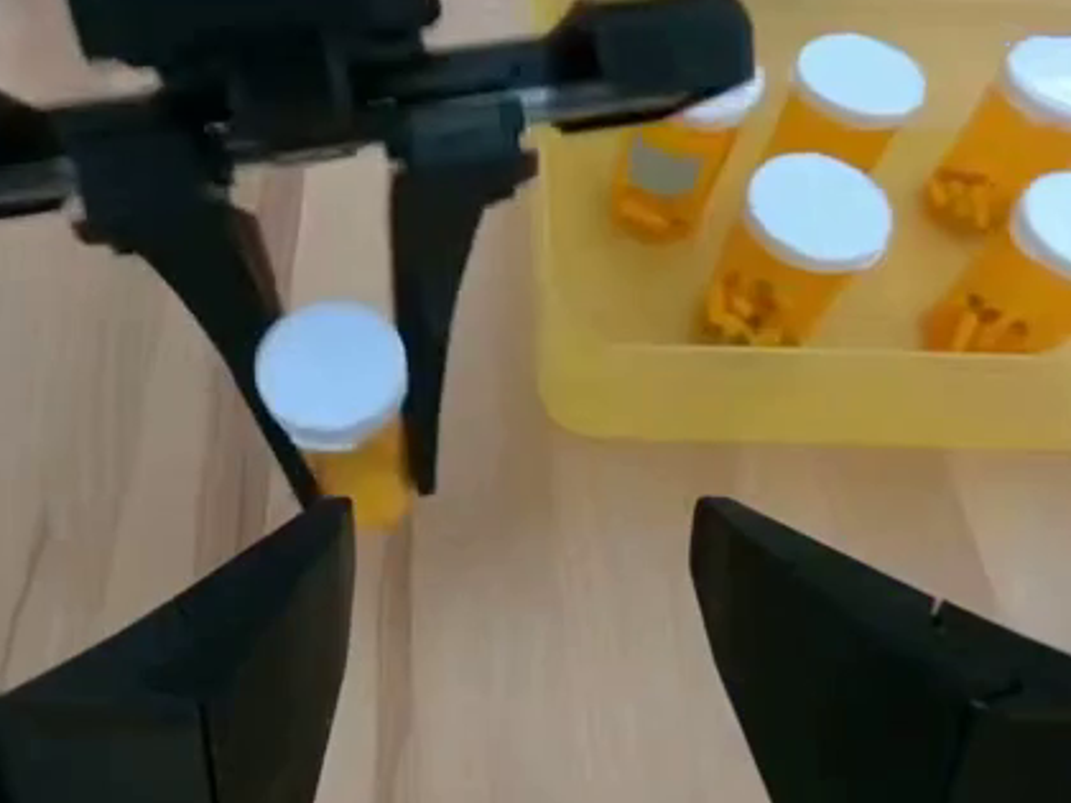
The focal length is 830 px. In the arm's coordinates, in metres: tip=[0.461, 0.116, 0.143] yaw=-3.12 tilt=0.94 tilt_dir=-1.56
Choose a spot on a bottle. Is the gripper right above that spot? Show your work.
Bottle: at (332, 373)
Where the gripper would land: (477, 740)
Offset right in the image ~ -0.029 m
Offset up in the image ~ 0.039 m
Image right, in the arm's axes = (cos(yaw), sin(yaw)) = (cos(-3.12), sin(-3.12)) = (-1.000, -0.022)
Image up, in the arm's axes = (-sin(yaw), cos(yaw)) = (0.022, -1.000)
Move = offset right * image right + offset up * image up = -0.029 * (-1.000, -0.022) + 0.039 * (0.022, -1.000) = (0.030, -0.038) m
New position = tip + move = (0.461, 0.116) + (0.030, -0.038) = (0.491, 0.078) m
Length of the move = sqrt(0.030**2 + (-0.038)**2) = 0.048 m
Lined up (within 0.02 m)? 0.048 >= 0.02, so no
